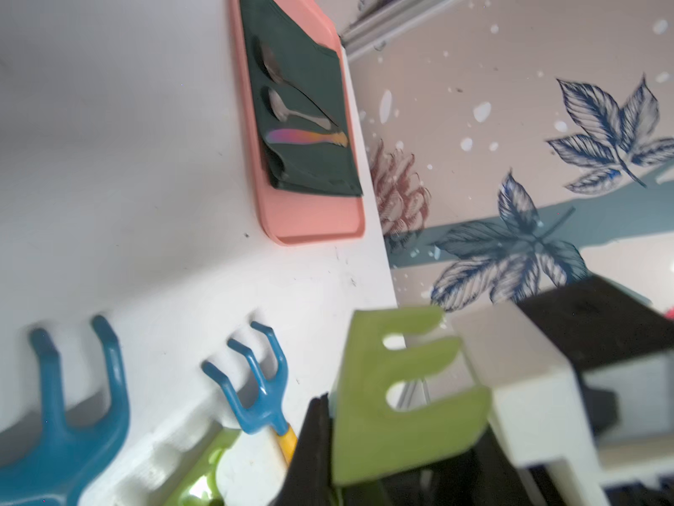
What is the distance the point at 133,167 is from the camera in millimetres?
214

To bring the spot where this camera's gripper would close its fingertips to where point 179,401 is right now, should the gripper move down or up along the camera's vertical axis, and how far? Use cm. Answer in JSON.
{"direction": "down", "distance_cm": 6.2}

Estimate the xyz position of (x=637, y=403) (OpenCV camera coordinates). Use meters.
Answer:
(0.069, 0.032, 0.067)

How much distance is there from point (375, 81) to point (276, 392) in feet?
2.102

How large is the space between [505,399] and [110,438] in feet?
0.718

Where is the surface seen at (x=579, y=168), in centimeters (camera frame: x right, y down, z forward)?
(44.6, -14.7, 52.8)

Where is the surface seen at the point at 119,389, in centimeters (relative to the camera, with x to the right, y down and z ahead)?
(-13.9, 8.2, 18.0)

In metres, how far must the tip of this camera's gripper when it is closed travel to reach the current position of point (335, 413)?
0.011

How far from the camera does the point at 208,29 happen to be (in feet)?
0.958

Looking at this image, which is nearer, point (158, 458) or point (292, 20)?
point (158, 458)

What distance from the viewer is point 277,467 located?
30.5 cm

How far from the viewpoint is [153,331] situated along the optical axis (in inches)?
8.44

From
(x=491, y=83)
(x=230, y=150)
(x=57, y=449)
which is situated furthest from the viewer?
(x=491, y=83)

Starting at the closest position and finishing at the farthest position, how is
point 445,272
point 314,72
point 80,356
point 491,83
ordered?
1. point 80,356
2. point 314,72
3. point 491,83
4. point 445,272

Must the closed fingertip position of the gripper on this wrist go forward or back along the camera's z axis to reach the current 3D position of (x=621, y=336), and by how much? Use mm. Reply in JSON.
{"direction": "back", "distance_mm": 27}

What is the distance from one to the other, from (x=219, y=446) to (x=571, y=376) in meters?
0.258

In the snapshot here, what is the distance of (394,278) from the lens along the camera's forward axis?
76.2 centimetres

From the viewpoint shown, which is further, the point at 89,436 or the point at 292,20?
the point at 292,20

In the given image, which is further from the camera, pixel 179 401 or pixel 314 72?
pixel 314 72

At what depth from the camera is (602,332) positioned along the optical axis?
7.2 cm

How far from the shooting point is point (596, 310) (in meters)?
0.077

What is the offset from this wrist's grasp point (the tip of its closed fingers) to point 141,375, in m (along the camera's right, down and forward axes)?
(-0.140, 0.034, 0.108)

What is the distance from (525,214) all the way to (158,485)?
681mm

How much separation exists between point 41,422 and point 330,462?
19.4 cm

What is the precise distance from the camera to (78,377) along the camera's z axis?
17.5 cm

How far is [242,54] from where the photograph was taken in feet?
1.039
